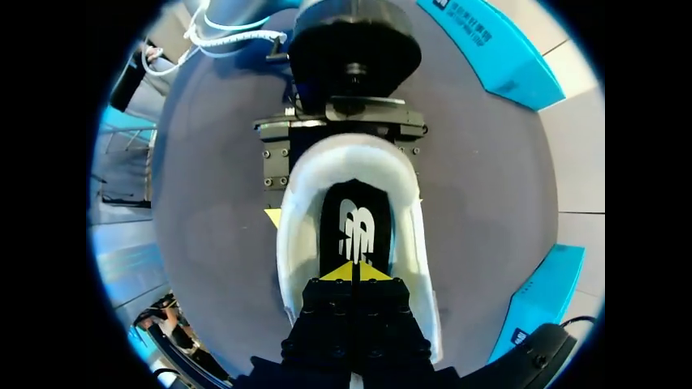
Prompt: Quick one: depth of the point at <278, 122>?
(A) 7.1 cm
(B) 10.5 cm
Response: B

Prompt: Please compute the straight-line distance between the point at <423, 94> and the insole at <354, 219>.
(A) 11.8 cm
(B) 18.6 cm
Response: B

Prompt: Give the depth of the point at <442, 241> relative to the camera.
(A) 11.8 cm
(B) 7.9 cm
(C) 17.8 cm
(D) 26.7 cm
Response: C

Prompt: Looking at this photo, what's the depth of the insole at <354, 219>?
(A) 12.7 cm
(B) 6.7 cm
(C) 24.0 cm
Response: A

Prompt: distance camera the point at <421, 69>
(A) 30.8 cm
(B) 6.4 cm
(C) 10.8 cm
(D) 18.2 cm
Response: D

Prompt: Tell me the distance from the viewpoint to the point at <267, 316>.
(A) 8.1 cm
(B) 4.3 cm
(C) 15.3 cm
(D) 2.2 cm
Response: C

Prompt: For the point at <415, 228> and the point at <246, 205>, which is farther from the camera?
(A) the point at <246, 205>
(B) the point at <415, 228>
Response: A

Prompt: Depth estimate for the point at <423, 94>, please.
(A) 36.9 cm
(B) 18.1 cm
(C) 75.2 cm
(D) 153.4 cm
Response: B

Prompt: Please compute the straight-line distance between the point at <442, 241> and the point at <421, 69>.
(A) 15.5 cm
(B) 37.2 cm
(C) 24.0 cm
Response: C

